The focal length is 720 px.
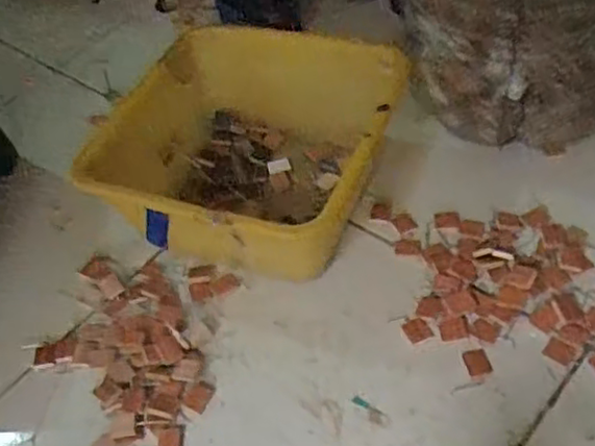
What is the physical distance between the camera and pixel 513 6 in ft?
2.059

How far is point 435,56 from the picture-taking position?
2.275ft

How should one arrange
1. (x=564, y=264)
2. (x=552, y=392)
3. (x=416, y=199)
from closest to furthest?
(x=552, y=392), (x=564, y=264), (x=416, y=199)

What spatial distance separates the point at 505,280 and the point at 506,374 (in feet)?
0.303

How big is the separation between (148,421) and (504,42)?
1.515ft

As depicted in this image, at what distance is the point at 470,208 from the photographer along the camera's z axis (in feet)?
2.383

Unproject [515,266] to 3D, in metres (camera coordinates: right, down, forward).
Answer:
(0.200, 0.040, 0.663)

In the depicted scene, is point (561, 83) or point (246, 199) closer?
point (561, 83)

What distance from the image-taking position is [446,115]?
735 mm

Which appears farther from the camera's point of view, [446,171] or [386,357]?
[446,171]

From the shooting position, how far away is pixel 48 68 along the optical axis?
3.137 ft

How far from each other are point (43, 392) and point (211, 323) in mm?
168

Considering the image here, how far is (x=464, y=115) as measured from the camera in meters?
0.724

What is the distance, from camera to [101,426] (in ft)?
2.030

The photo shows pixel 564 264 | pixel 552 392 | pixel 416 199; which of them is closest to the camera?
pixel 552 392

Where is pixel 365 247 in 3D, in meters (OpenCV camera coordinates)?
(0.066, 0.024, 0.704)

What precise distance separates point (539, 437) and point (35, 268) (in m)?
0.534

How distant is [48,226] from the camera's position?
80.1cm

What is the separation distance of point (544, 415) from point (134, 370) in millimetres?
353

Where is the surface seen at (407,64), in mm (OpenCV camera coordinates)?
(110, -159, 719)

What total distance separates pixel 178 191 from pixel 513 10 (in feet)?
1.226

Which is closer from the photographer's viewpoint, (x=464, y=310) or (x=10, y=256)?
(x=464, y=310)

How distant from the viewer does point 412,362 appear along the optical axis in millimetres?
620
